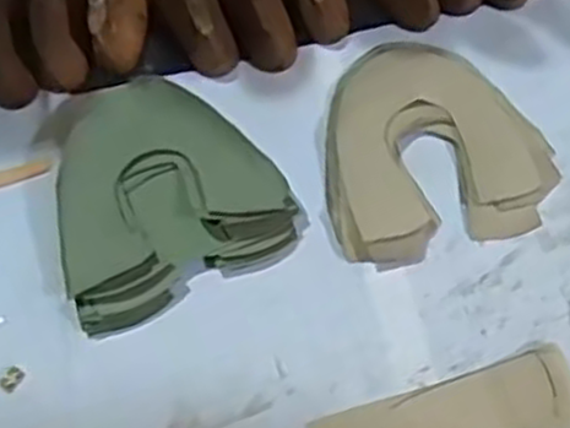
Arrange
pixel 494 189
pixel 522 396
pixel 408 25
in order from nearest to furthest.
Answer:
pixel 522 396 < pixel 494 189 < pixel 408 25

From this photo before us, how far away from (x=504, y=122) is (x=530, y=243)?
0.103 meters

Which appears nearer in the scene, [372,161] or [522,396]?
[522,396]

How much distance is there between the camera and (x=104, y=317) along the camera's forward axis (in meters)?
0.663

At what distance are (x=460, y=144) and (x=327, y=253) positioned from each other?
5.38 inches

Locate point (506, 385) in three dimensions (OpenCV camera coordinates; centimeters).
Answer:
(15.2, 11.8, 58.7)

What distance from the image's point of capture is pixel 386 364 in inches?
24.30

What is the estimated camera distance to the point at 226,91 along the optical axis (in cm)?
76.8

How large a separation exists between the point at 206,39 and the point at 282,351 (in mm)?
264

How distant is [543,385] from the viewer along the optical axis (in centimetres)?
57.9

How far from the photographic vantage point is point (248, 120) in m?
0.748

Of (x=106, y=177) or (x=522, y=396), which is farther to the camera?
(x=106, y=177)

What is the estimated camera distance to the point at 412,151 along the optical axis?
0.702 meters

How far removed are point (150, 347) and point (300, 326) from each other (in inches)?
4.29

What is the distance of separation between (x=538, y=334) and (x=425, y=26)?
0.957ft

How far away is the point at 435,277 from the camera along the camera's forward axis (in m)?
0.642

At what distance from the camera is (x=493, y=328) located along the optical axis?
0.617 metres

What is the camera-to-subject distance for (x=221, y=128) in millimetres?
707

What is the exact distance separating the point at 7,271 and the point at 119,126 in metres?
0.137

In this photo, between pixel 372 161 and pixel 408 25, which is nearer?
pixel 372 161

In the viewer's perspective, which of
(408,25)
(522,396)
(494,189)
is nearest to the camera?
(522,396)

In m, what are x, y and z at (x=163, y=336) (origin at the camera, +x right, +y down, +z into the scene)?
(-0.086, 0.089, 0.661)

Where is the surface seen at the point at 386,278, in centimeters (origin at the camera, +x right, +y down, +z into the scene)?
(7.6, 4.8, 64.9)
